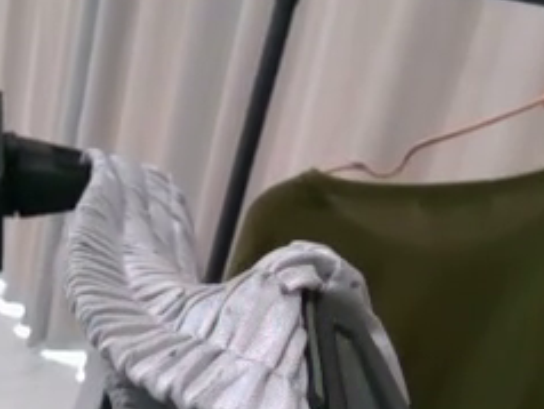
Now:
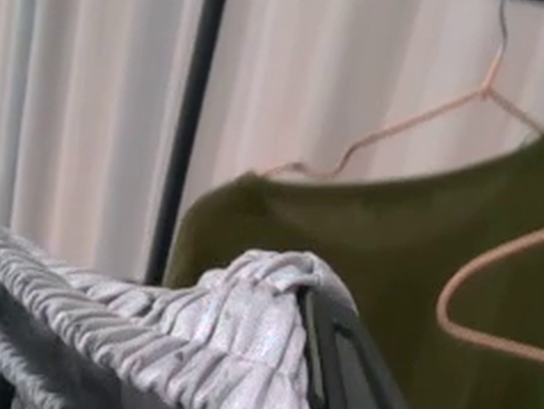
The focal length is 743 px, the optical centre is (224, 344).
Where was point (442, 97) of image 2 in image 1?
[500, 109]
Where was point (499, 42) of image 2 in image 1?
out of view
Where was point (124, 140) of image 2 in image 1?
[180, 147]
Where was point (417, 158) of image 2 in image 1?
[476, 163]
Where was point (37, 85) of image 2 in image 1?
[97, 92]
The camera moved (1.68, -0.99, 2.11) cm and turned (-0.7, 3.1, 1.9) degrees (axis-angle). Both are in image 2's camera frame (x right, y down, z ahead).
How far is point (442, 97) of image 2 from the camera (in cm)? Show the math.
Same point in image 1: (500, 109)
Lens distortion: small
With the camera's turn undone = (500, 109) rotated by (0.7, -3.1, -1.9) degrees = (448, 95)
Disparity in x = 448 - 442 = 6 px, too small to triangulate
Depth by eye: about 125.5 cm
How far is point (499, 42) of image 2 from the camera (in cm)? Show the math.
Same point in image 1: out of view, so can't triangulate
Depth by eye: about 115.6 cm
